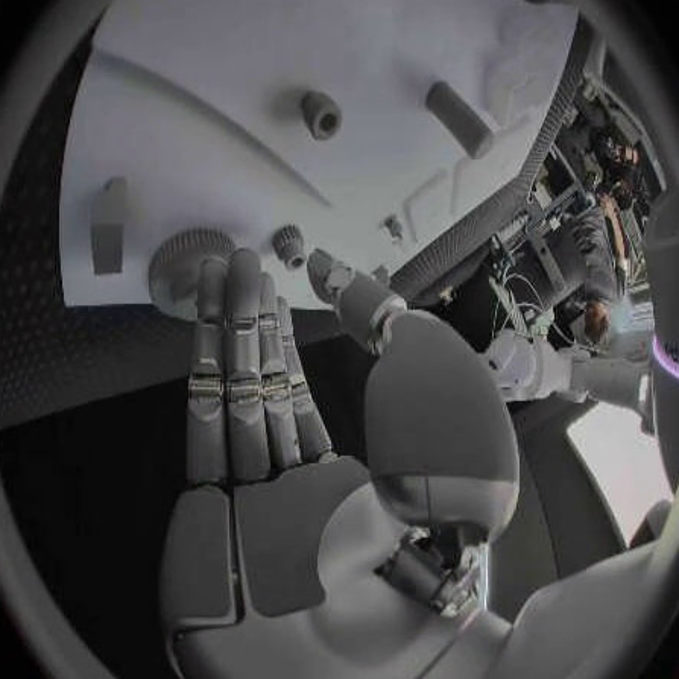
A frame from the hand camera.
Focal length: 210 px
Query: Point to a toothed gear.
Result: (176, 257)
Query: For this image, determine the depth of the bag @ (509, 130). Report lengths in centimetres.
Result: Not visible
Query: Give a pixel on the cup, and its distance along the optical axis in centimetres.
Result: Can't see any cup
Query: Is there a smaller gear in view? Return a boolean.
Result: True
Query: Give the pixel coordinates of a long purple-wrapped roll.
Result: Not visible
